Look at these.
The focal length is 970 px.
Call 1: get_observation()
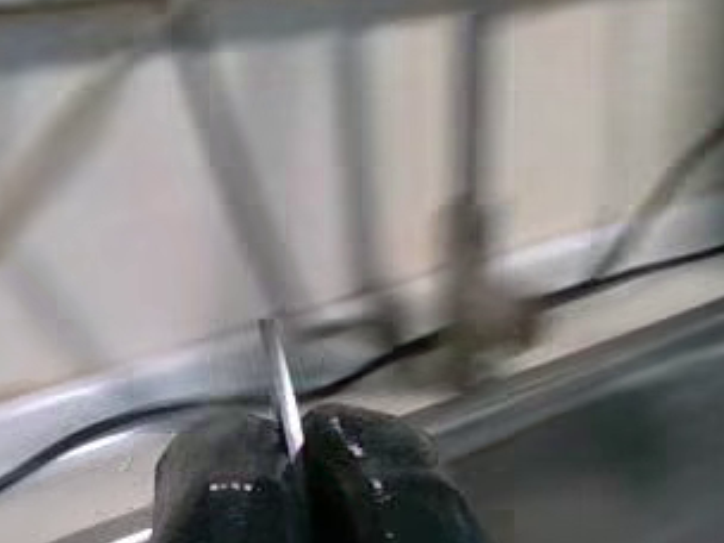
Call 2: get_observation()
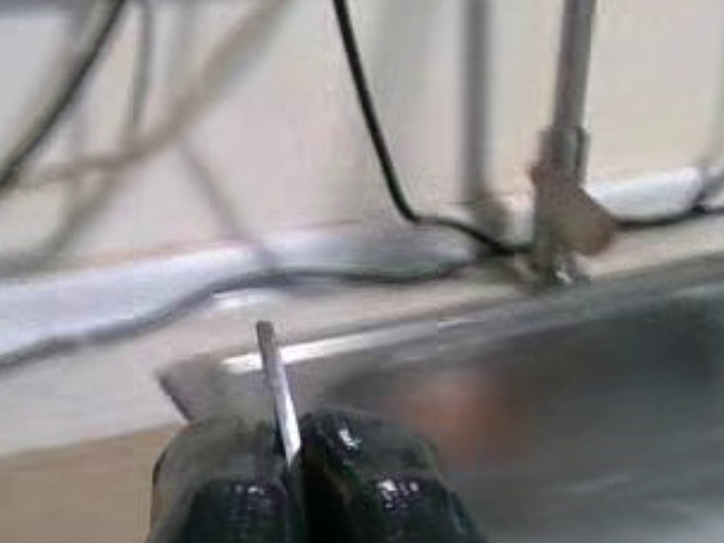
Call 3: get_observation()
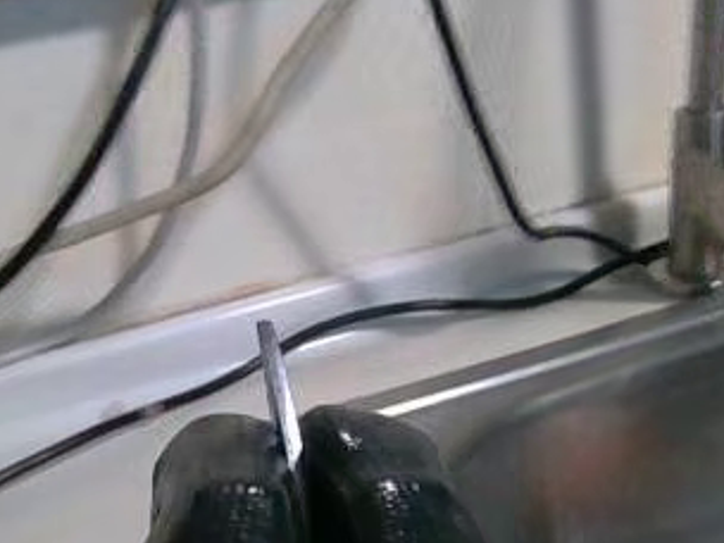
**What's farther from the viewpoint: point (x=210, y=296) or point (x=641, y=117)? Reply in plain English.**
I'd go with point (x=641, y=117).

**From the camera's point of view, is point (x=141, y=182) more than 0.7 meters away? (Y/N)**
N.

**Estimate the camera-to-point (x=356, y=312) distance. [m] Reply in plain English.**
It's roughly 0.485 meters from the lens.

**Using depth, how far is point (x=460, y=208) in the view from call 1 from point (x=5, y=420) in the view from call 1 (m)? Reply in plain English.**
Looks like 0.236 meters.

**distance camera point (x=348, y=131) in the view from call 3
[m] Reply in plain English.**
Around 0.478 meters.

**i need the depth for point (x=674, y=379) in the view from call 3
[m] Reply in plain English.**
I'd estimate 0.467 meters.

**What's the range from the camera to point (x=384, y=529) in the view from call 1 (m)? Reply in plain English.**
The camera is 0.070 meters from point (x=384, y=529) in the view from call 1.

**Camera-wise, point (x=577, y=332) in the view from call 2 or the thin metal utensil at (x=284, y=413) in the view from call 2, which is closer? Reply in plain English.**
Pretty sure it's the thin metal utensil at (x=284, y=413) in the view from call 2.

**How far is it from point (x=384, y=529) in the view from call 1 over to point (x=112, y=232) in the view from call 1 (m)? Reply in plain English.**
roughly 0.377 meters

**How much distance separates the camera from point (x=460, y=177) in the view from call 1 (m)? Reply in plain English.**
Its depth is about 0.474 meters.

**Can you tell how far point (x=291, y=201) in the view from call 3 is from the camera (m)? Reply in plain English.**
The camera is 0.474 meters from point (x=291, y=201) in the view from call 3.

